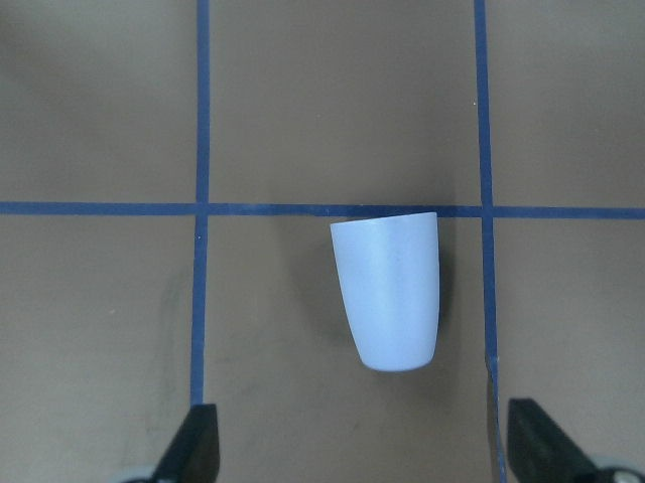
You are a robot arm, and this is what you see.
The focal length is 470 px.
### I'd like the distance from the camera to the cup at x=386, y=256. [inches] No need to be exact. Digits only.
12

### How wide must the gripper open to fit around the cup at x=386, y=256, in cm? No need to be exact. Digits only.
7

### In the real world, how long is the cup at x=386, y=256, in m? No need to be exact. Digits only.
0.11

